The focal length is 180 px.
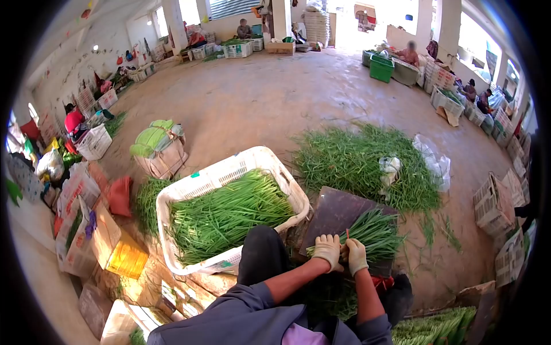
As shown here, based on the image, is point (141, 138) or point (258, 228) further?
point (141, 138)

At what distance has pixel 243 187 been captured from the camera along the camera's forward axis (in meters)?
0.959

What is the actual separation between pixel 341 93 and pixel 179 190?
210.8cm

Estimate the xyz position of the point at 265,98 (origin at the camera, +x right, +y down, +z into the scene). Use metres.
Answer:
(-0.097, -0.878, 1.918)

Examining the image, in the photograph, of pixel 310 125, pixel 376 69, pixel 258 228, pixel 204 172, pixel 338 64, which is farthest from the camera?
pixel 338 64

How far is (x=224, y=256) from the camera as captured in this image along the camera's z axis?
2.084 ft

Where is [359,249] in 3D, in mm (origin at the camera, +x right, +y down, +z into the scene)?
(271, 239, 473)

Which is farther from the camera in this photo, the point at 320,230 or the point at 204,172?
the point at 204,172

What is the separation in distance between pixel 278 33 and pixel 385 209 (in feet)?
13.878

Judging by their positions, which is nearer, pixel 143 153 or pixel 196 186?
pixel 196 186

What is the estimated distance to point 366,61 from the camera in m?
2.676

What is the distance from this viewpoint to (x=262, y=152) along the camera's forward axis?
0.949m

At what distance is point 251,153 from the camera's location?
0.942 metres

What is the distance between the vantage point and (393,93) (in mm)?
2129

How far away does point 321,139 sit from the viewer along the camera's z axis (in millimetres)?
1425

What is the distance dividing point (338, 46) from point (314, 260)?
5.392m

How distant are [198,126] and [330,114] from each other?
1.409 metres

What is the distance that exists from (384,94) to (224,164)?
2.527 metres

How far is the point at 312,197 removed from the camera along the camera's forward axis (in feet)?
3.729

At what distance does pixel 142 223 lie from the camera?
1025mm

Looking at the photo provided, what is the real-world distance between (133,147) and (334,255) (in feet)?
4.903

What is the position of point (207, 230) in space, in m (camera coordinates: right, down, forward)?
(-0.317, 0.270, 0.768)

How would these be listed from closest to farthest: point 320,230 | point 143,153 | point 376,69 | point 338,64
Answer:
point 320,230 < point 143,153 < point 376,69 < point 338,64
